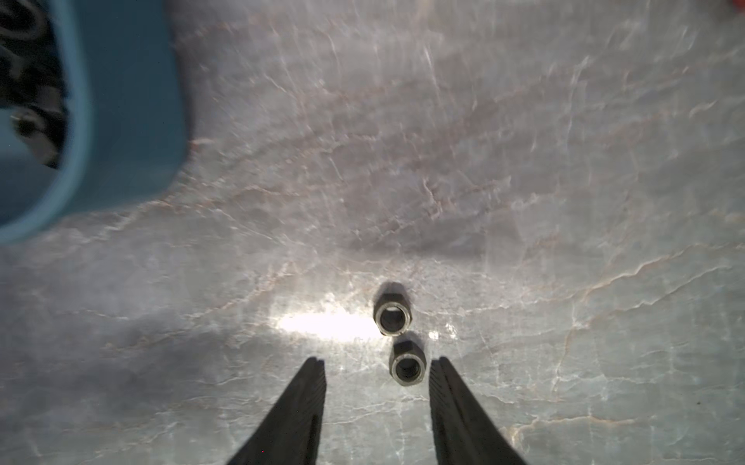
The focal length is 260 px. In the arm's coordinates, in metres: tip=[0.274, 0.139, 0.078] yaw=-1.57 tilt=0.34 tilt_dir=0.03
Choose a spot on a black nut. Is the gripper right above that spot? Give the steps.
Black nut: pixel (407, 367)
Going straight down, the gripper lands at: (375, 305)
Offset right in the image: about 0.020 m
Offset up in the image: about -0.039 m
Image right, in the arm's axes = (cos(yaw), sin(yaw)) = (cos(-1.57), sin(-1.57)) = (0.001, -1.000)
Image up, in the arm's axes = (-sin(yaw), cos(yaw)) = (1.000, 0.001)
Move = offset right * image right + offset up * image up = 0.020 * (0.001, -1.000) + (-0.039) * (1.000, 0.001) = (-0.039, -0.020) m
Goal = tip + move = (0.274, 0.139) + (-0.039, -0.020) = (0.235, 0.119) m
Distance to move = sqrt((-0.039)^2 + (-0.020)^2) = 0.044 m
Lined up (within 0.02 m)? 0.044 >= 0.02, so no
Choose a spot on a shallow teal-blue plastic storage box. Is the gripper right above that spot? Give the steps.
Shallow teal-blue plastic storage box: pixel (125, 142)
Going straight down, the gripper lands at: (375, 305)
Offset right in the image: about -0.100 m
Offset up in the image: about 0.079 m
Image right, in the arm's axes = (cos(yaw), sin(yaw)) = (cos(-1.57), sin(-1.57)) = (0.001, -1.000)
Image up, in the arm's axes = (-sin(yaw), cos(yaw)) = (1.000, 0.001)
Move = offset right * image right + offset up * image up = -0.100 * (0.001, -1.000) + 0.079 * (1.000, 0.001) = (0.079, 0.100) m
Goal = tip + move = (0.274, 0.139) + (0.079, 0.100) = (0.353, 0.239) m
Distance to move = sqrt(0.079^2 + 0.100^2) = 0.127 m
Lined up (within 0.02 m)? 0.127 >= 0.02, so no
